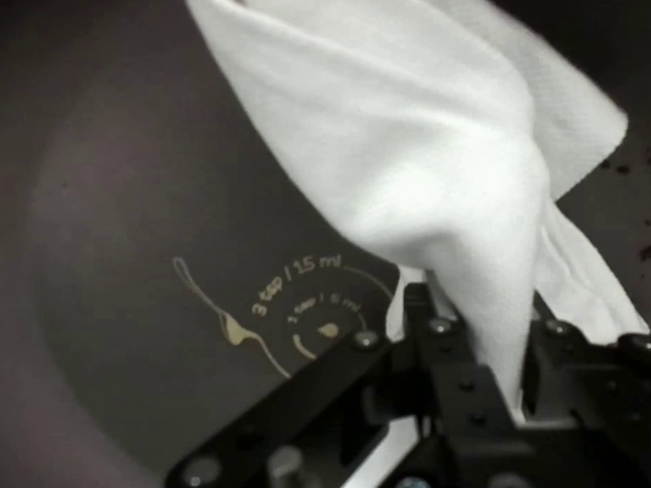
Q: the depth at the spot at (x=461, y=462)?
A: approx. 3.0 in
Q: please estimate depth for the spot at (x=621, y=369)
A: approx. 3.9 in
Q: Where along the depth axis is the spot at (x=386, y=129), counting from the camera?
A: approx. 5.1 in
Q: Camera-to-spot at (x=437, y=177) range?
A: approx. 5.1 in
